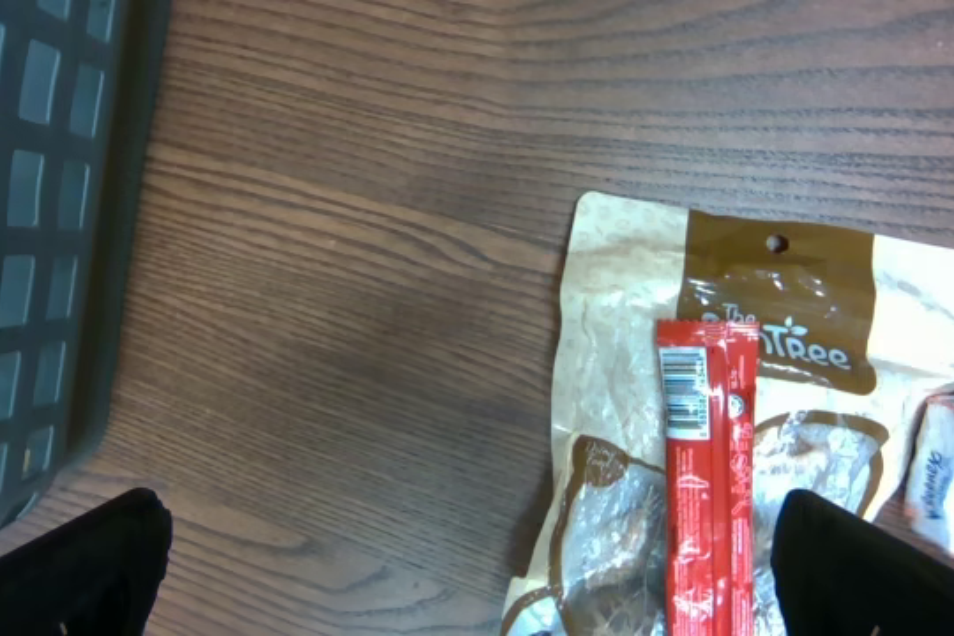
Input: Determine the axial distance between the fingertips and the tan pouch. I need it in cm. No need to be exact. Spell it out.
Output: twelve centimetres
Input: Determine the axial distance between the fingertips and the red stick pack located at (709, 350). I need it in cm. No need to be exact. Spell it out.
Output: eleven centimetres
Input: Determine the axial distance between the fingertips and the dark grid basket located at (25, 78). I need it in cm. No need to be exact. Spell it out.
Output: thirteen centimetres
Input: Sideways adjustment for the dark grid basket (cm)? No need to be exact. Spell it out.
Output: fourteen centimetres to the left
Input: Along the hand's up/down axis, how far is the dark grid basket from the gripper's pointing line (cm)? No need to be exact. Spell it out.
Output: six centimetres up
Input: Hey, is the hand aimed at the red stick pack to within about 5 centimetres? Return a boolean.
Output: false
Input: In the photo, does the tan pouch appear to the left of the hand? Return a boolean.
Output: false
